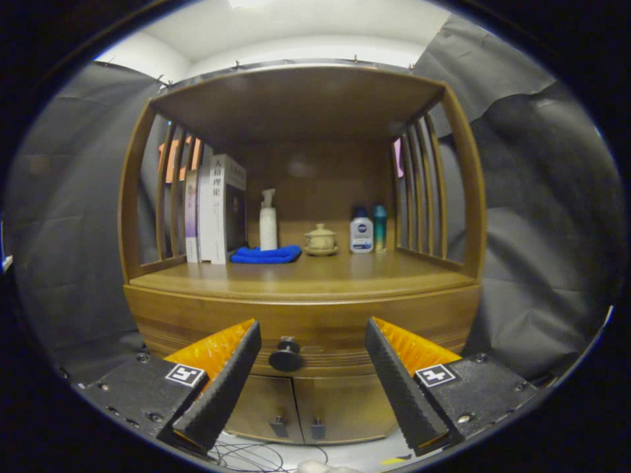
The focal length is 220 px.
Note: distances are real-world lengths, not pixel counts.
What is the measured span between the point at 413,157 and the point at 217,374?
1.738ft

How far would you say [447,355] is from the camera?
8.0 cm

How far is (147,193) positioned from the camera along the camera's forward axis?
0.913 meters

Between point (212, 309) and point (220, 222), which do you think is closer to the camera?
point (212, 309)

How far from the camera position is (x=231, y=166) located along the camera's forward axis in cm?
45.2

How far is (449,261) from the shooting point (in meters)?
0.308

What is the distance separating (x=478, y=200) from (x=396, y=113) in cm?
28.9

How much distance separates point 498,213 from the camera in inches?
24.45

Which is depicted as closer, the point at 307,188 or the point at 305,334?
the point at 305,334

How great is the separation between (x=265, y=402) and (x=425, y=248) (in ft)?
1.480

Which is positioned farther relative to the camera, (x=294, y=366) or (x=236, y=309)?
(x=236, y=309)

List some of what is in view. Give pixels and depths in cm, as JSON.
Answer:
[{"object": "drawer knob", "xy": [286, 355], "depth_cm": 19.9}]

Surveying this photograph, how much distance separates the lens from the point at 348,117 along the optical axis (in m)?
0.411

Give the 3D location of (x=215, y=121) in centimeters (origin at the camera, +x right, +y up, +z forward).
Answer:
(-22.3, 29.8, 37.8)

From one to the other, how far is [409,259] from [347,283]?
21.2cm

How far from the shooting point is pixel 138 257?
0.273 metres

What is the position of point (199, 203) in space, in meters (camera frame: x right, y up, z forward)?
(-0.254, 0.086, 0.420)

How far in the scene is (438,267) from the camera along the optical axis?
1.099 ft
